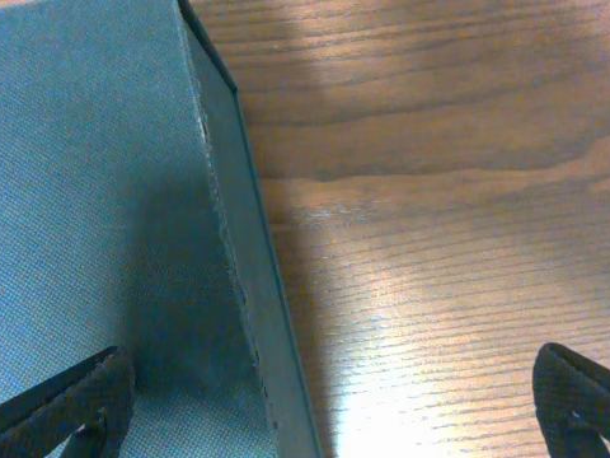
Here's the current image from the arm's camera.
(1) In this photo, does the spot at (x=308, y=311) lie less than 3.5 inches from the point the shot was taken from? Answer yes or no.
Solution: No.
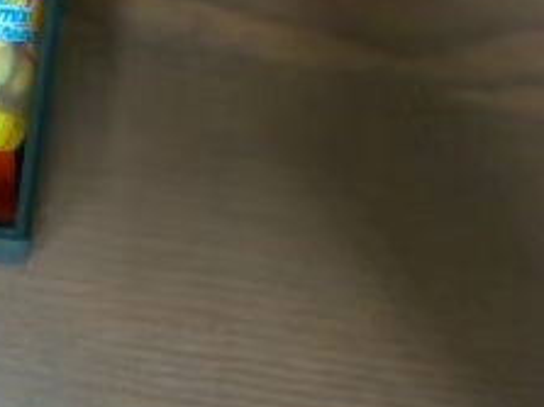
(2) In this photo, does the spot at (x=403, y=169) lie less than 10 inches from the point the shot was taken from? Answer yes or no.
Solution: No.
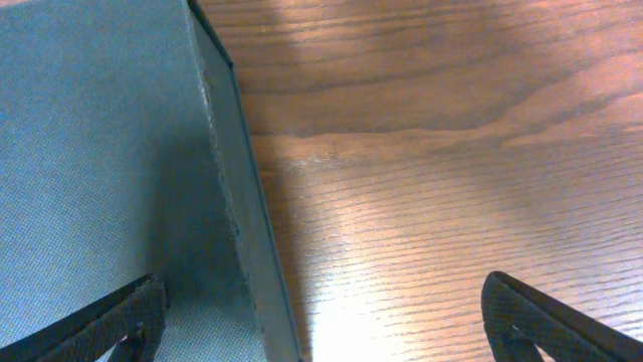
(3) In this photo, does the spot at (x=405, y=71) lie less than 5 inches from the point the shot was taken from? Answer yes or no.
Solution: No.
